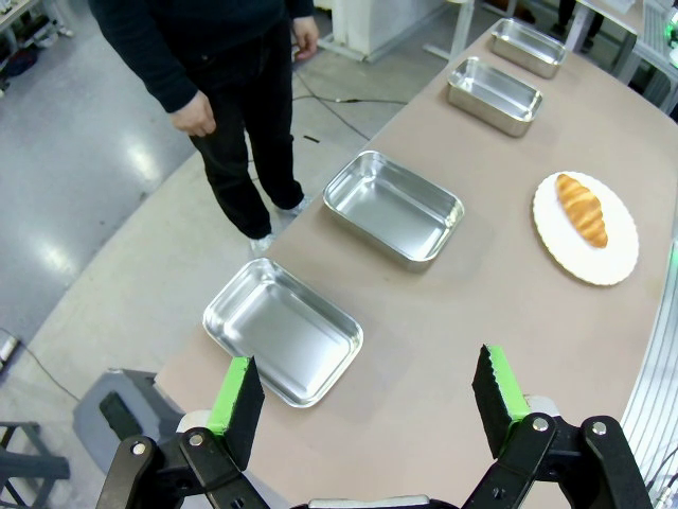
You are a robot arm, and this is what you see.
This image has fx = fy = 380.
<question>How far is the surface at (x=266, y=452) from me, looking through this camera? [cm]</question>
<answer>44.6</answer>
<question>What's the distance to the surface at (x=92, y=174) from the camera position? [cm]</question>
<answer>184.3</answer>
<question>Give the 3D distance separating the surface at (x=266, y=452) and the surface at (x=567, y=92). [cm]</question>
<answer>94.0</answer>
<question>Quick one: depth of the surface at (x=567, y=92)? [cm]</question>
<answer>73.3</answer>
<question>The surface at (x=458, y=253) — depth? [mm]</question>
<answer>561</answer>
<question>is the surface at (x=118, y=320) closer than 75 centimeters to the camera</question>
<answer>no</answer>
